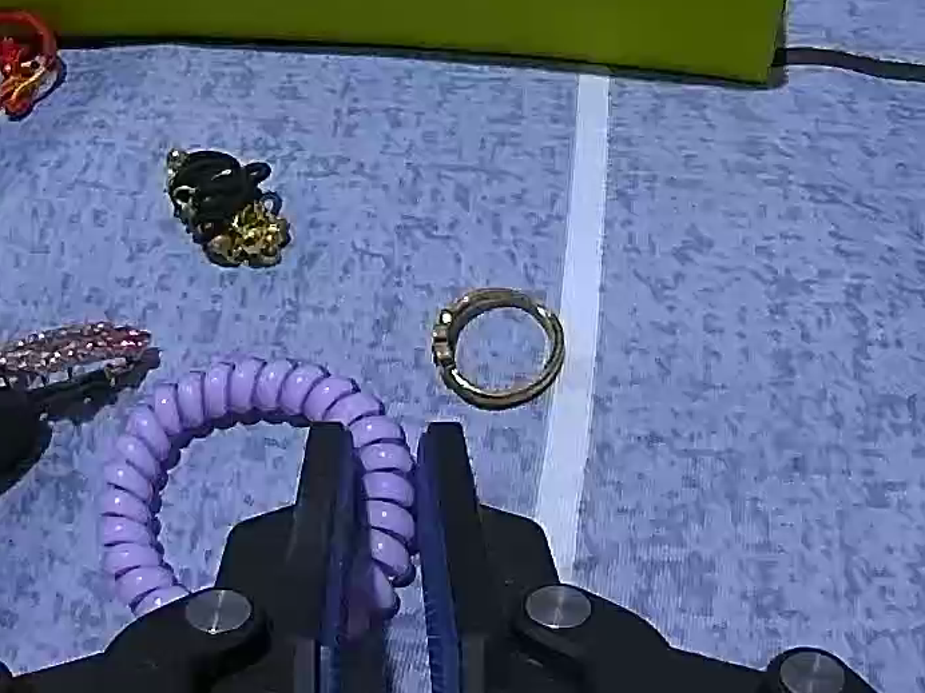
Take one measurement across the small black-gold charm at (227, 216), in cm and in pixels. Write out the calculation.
True size ≈ 2.2 cm
Edges: (227, 154), (227, 266)
Apparent size = 266 - 154 = 112 px
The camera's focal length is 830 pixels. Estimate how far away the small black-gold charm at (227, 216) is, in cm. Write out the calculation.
Distance = focal length · true size / apparent size = 830 · 2.2 / 112 = 16.3 cm
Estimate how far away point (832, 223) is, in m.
0.145
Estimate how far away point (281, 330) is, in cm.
14.8
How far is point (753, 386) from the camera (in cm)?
12.7
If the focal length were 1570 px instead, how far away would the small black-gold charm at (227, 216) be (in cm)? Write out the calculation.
Distance = focal length · true size / apparent size = 1570 · 2.2 / 112 = 30.8 cm
